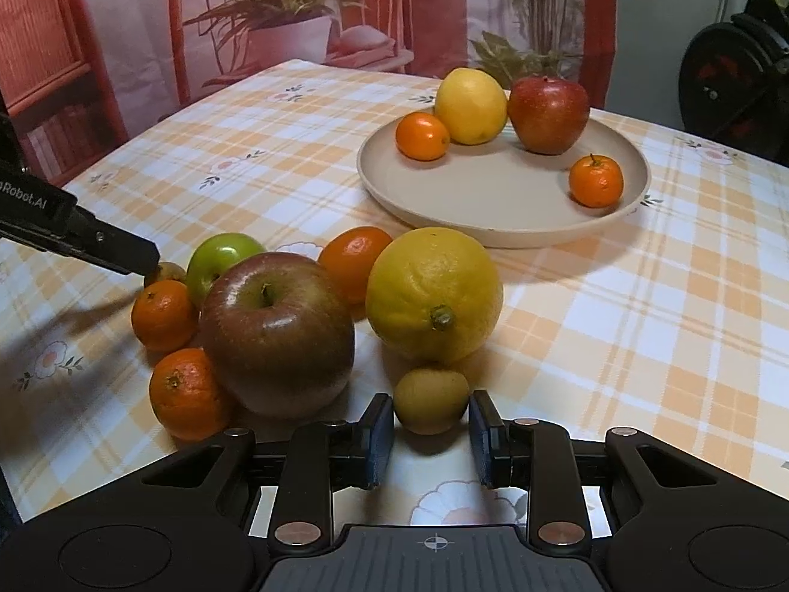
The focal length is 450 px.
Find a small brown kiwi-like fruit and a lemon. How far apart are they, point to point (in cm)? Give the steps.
Small brown kiwi-like fruit: at (429, 396), depth: about 13.7 cm
Lemon: at (436, 296), depth: about 13.5 cm
Gap in the image plane: about 3.1 cm
Depth gap = 13.7 - 13.5 = 0.2 cm
Straight-line distance = sqrt(gap in the image plane^2 + depth gap^2) = sqrt(3.1^2 + 0.2^2) = 3.1 cm
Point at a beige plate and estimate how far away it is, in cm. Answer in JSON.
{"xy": [506, 196], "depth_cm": 28.0}
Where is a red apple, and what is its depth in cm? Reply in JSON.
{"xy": [546, 108], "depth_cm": 28.4}
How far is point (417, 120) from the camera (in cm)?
30.5
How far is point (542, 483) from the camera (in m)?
0.070
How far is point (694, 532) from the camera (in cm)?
5.1
